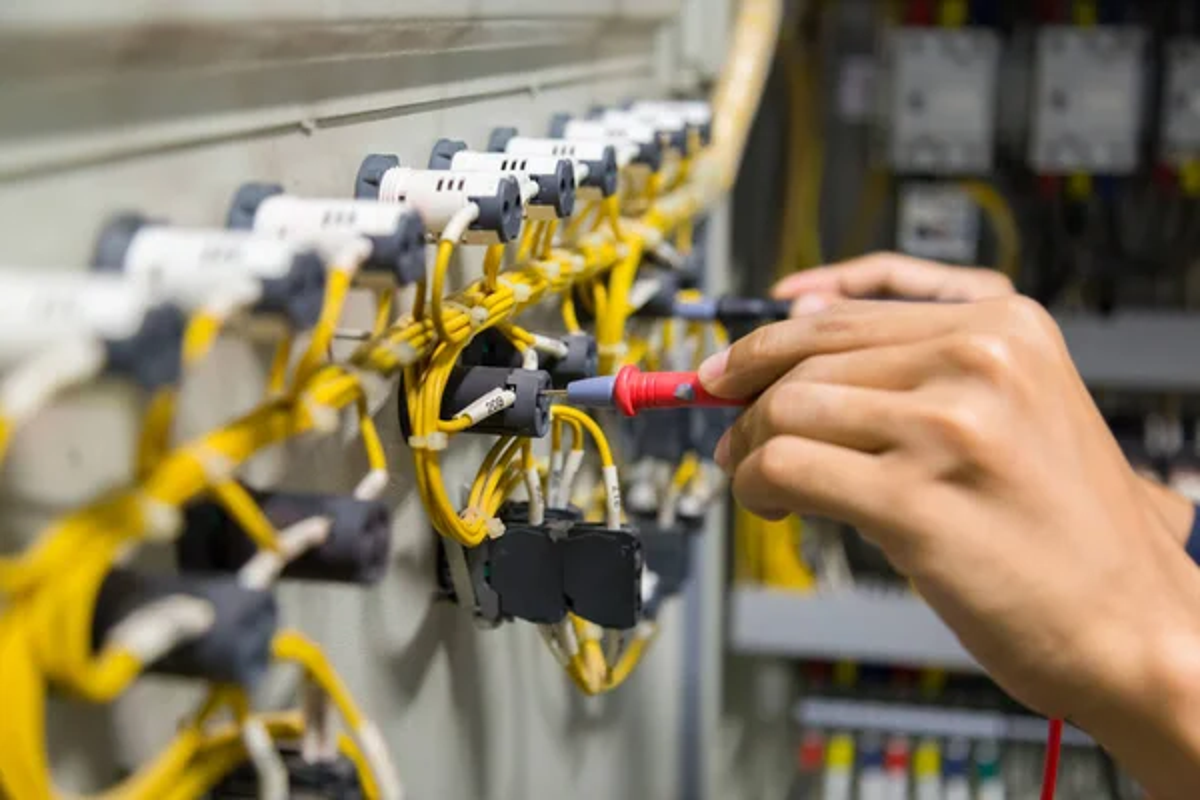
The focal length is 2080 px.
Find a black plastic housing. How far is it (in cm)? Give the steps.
Position in the image: (283, 511)
Edges: (181, 537), (391, 539)
Span in pixels = √((391 - 181)² + (539 - 537)²) = 210 px
Physical span ≈ 5.5 cm
Distance = focal length · physical span / span in pixels = 2080 · 5.5 / 210 = 54.5 cm
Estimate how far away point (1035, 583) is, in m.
0.585
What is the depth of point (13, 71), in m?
0.485
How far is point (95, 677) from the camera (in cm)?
47.3
